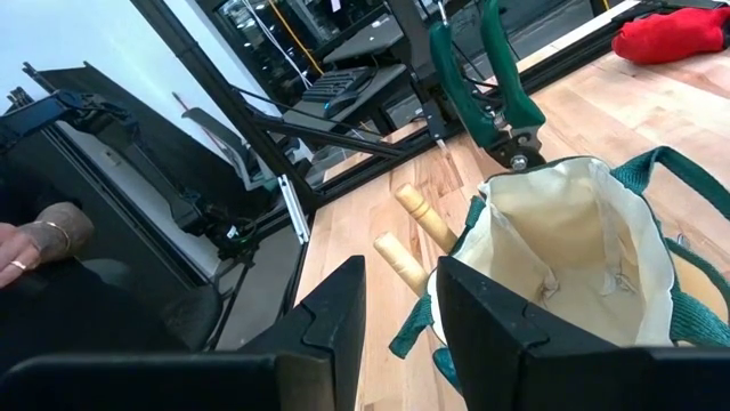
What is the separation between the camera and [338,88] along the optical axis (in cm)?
123.9

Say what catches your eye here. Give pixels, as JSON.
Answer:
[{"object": "grey-green pruning shears", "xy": [519, 107]}]

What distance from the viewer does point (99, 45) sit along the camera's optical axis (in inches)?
110.70

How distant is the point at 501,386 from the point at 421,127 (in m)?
0.769

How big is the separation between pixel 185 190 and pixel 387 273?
562 millimetres

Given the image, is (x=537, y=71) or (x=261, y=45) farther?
(x=261, y=45)

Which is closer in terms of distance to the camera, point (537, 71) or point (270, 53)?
point (537, 71)

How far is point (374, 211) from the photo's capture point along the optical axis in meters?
0.682

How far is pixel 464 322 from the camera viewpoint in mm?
82

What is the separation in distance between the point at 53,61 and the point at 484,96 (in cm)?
312.3

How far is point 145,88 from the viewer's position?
10.063 feet

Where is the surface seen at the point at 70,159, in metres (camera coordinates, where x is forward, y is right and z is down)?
(2.451, -2.016, -0.307)

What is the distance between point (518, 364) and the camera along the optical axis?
60mm

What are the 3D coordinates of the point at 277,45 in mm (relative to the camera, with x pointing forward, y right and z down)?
(3455, -873, -1500)

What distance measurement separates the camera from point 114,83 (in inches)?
113.34

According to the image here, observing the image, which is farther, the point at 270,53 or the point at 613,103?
the point at 270,53

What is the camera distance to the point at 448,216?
0.550 metres

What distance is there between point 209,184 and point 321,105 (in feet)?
7.116
